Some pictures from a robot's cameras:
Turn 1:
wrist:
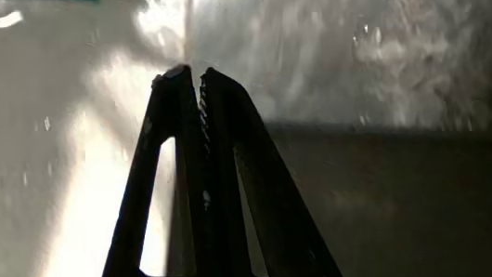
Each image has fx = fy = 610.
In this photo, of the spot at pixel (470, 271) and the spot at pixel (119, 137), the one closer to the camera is the spot at pixel (119, 137).
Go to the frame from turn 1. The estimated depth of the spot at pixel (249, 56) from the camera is 50.4cm.
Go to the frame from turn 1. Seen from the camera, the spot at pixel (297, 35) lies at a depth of 50.4cm.
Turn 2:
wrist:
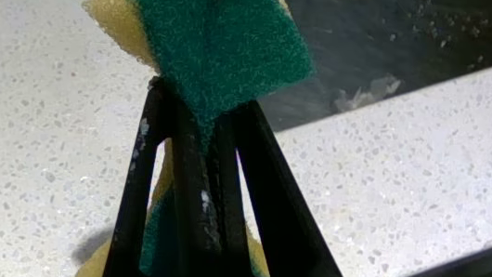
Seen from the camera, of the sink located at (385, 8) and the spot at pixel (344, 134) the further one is the sink located at (385, 8).
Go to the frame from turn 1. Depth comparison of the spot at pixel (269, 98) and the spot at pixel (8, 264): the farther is the spot at pixel (269, 98).
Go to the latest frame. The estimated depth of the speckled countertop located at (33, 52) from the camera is 33.7cm.
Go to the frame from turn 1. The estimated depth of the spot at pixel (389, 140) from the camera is 52.2cm.
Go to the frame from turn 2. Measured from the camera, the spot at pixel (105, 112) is 33.1cm away.
